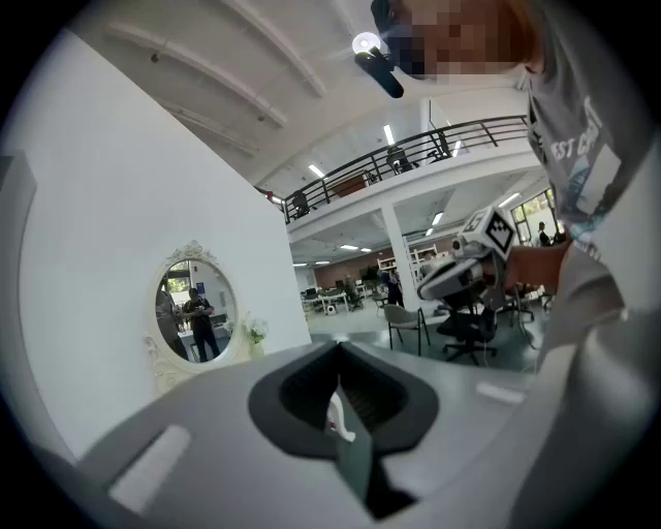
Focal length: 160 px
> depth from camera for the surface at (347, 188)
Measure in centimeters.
Looks like 313.5 cm.
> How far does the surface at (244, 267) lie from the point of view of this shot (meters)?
Estimated at 1.027 m.
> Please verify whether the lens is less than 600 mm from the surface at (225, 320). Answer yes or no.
No.
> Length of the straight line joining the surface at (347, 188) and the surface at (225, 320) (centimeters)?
Roughly 318.9 cm.
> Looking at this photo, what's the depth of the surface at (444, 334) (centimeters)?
Around 144.6 cm.
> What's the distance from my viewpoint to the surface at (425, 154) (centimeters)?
Approximately 266.8 cm.
